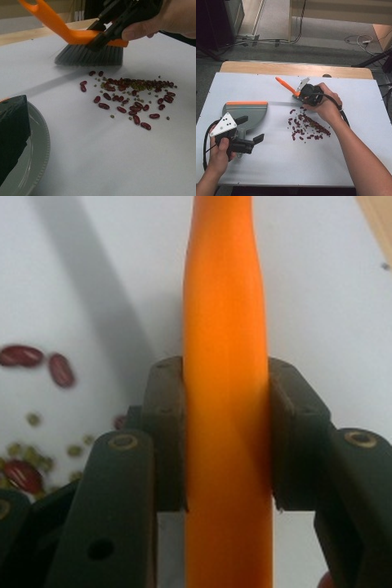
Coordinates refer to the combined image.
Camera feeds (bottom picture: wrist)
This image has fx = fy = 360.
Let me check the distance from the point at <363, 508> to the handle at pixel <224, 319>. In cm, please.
4.5 centimeters
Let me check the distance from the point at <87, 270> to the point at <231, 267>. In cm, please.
9.5 centimeters
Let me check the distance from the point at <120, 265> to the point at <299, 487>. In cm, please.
12.4 centimeters
